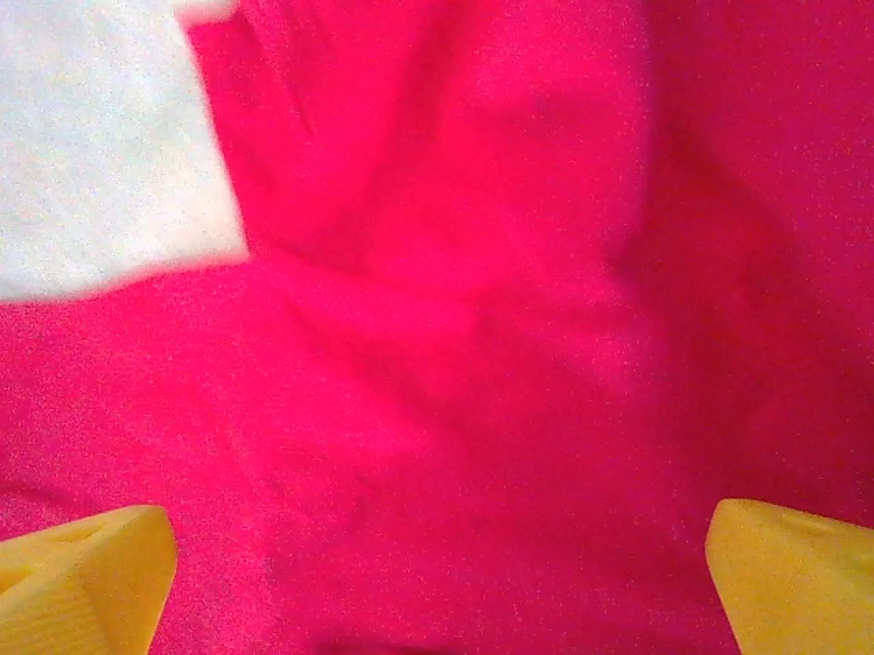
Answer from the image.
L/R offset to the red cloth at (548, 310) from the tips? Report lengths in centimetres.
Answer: Right 2.7 centimetres.
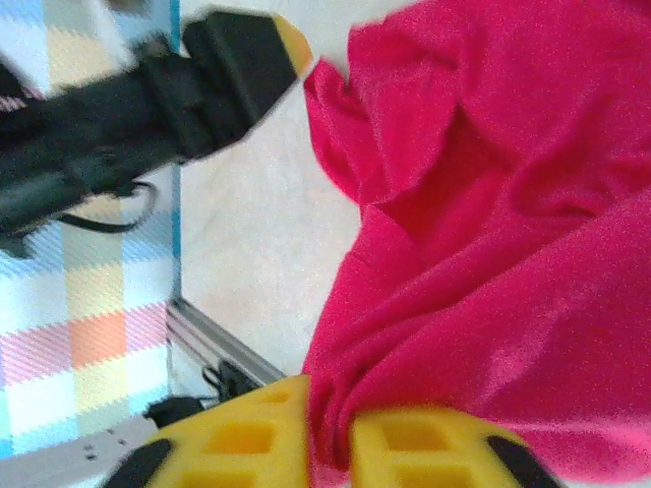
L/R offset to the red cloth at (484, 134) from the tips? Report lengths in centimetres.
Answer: Right 9.4 centimetres.
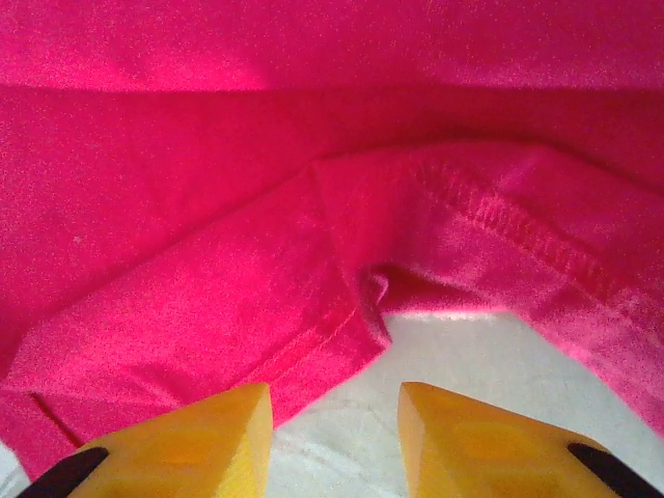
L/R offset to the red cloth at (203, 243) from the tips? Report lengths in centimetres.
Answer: Left 4.1 centimetres.
